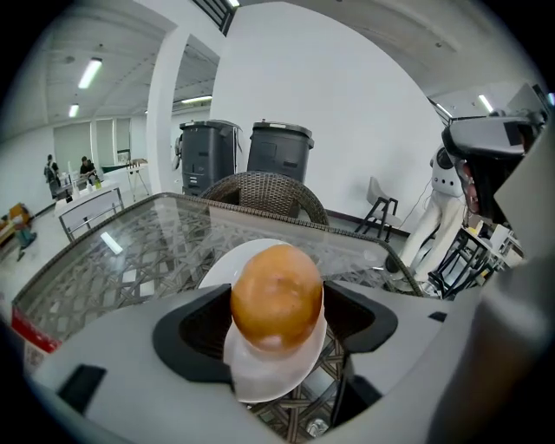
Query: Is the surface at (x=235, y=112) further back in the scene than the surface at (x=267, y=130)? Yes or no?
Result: Yes.
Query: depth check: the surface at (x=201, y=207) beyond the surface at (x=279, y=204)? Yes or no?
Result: No.
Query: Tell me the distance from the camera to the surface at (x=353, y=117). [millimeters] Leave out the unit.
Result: 1311
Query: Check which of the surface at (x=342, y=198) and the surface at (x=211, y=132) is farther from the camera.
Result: surface at (x=342, y=198)
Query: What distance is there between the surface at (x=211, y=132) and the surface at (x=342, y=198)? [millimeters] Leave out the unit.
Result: 1849
